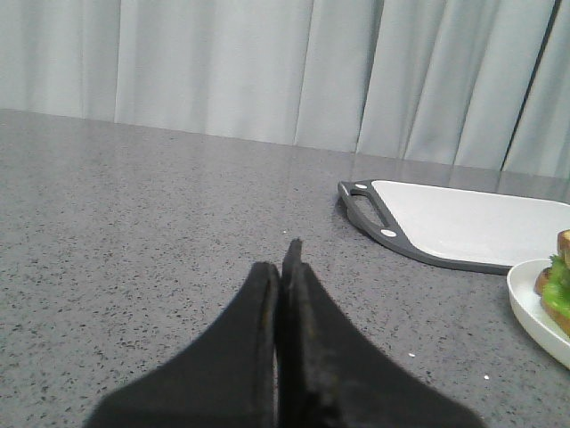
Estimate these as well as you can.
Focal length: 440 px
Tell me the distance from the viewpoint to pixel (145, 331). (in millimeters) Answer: 261 millimeters
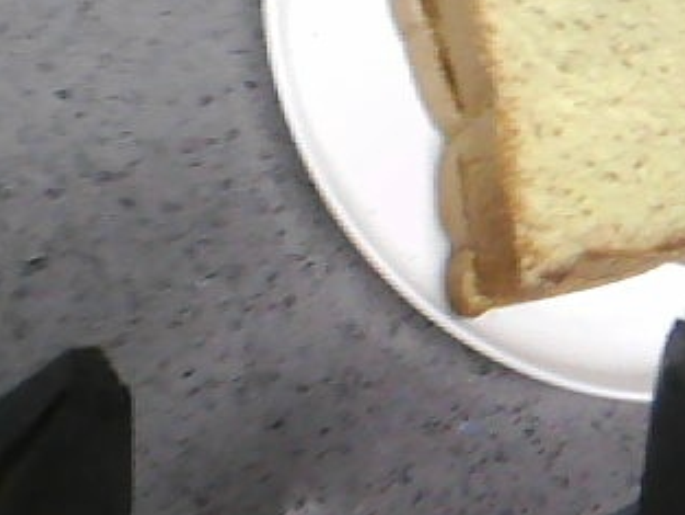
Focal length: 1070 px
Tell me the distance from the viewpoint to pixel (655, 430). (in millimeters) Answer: 116 millimeters
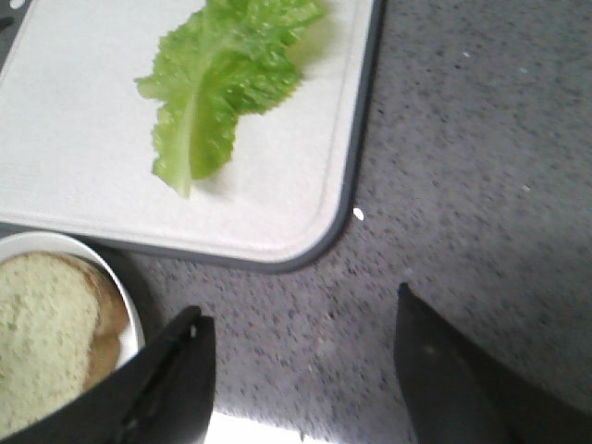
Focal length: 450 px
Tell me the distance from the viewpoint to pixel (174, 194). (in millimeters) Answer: 287 millimeters
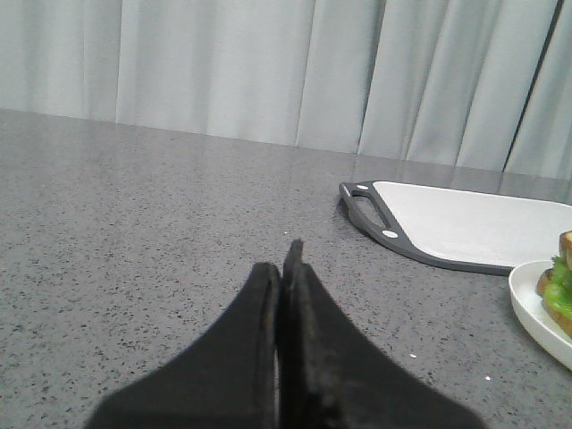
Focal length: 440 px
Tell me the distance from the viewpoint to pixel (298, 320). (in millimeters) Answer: 92 millimeters
